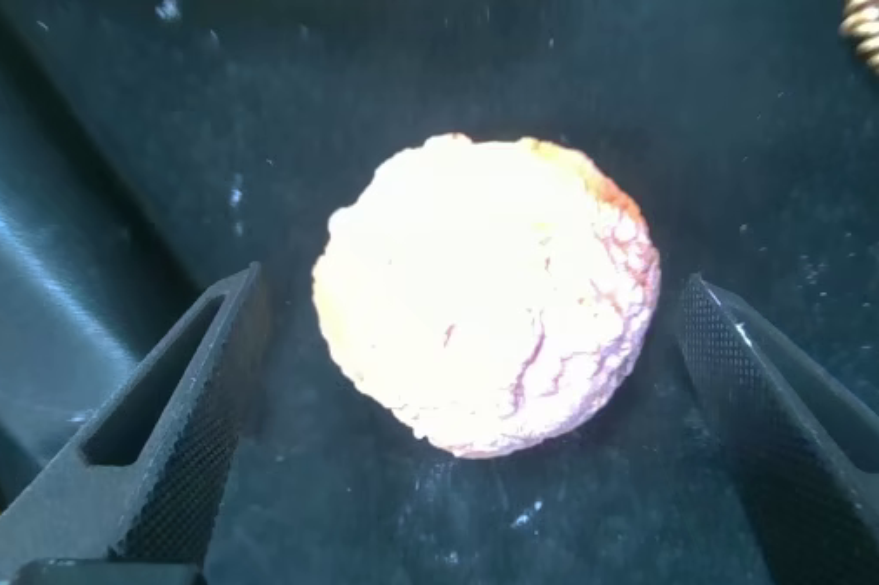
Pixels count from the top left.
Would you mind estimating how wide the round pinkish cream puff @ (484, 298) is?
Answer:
Maybe 2.8 in.
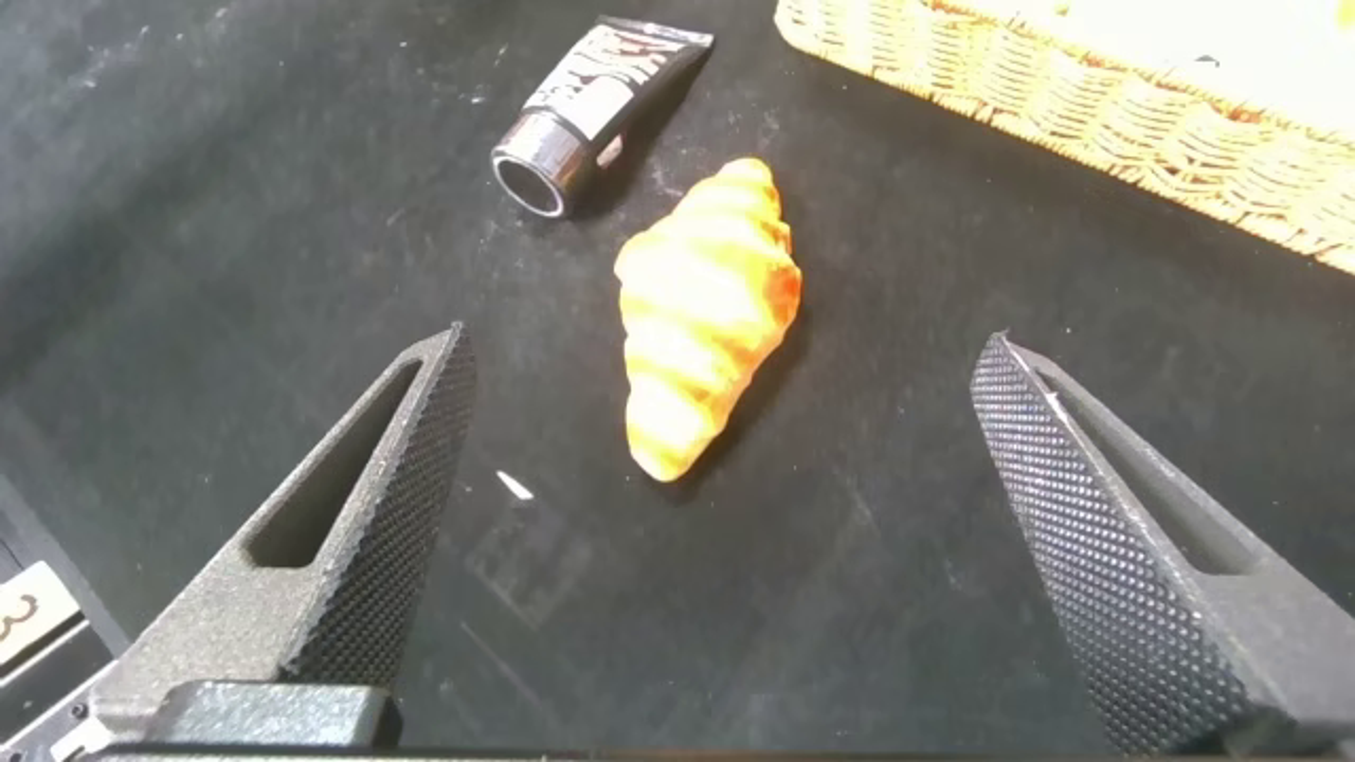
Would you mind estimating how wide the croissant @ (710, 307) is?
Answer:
Maybe 3.1 in.
